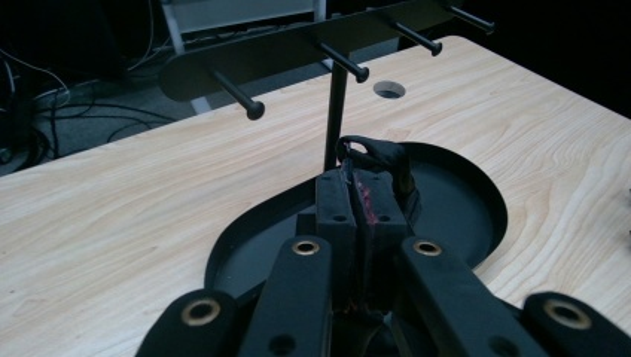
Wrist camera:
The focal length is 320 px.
[request] For this image, determine the depth of the pegs at (350, 67). I need it in centimetres. Roughly is fine. Leave out the unit.
[reply] 17
[request] Give me the depth of the spot at pixel (26, 161). I need it in centimetres. Roughly is fine. Leave out the unit.
[reply] 122
[request] depth from camera for the spot at pixel (27, 121)
I need it in centimetres. Roughly is fine. Leave out the unit.
[reply] 131
[request] Give me the range from the camera to the spot at pixel (256, 326). I need it in centimetres. Roughly is fine. Leave out the unit.
[reply] 5
[request] Is the spot at pixel (485, 167) at less than 20 cm from the camera?
[reply] no
[request] What distance is the spot at pixel (292, 92) from the camera at (centimetres)? Roughly is fine. Leave out the unit.
[reply] 48
